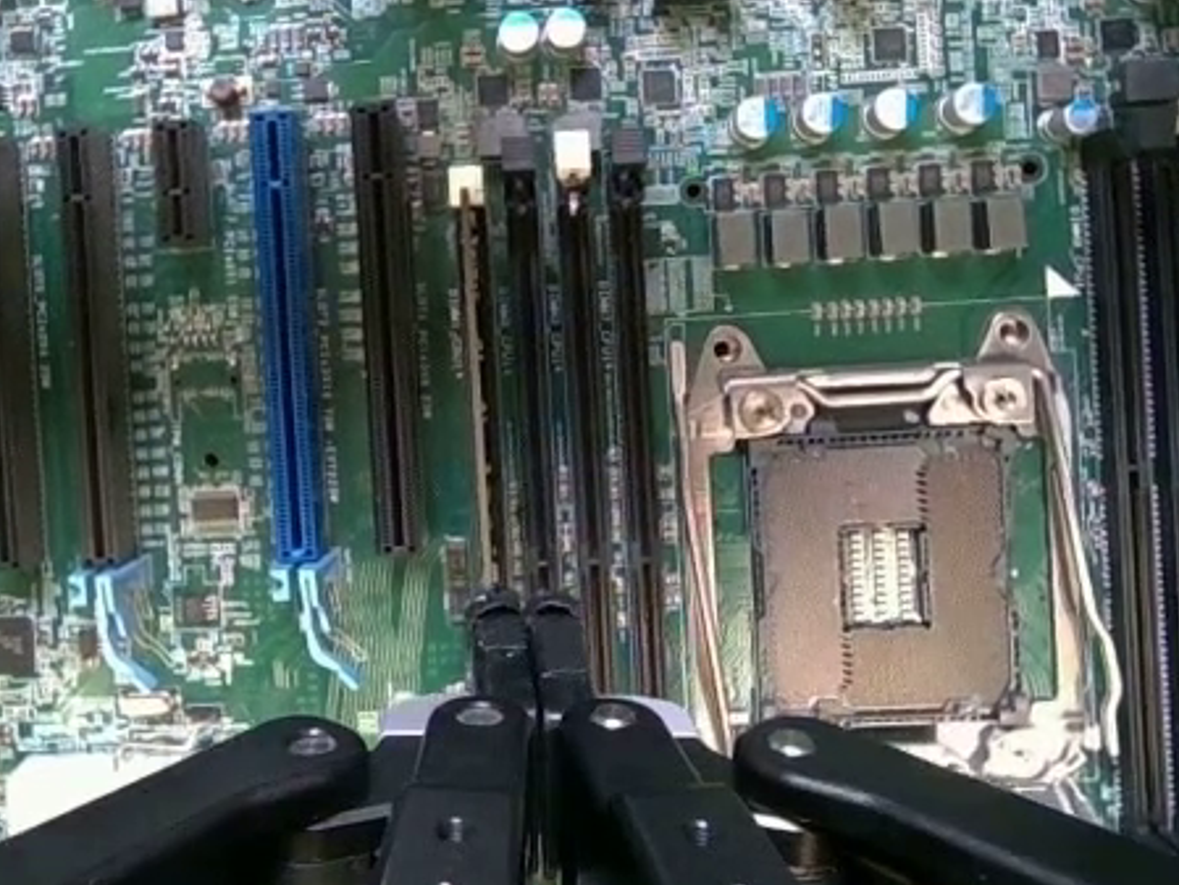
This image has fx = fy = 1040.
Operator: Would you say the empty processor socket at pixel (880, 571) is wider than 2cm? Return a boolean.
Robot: true
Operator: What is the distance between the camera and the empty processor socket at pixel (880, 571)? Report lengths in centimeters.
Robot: around 20.5cm
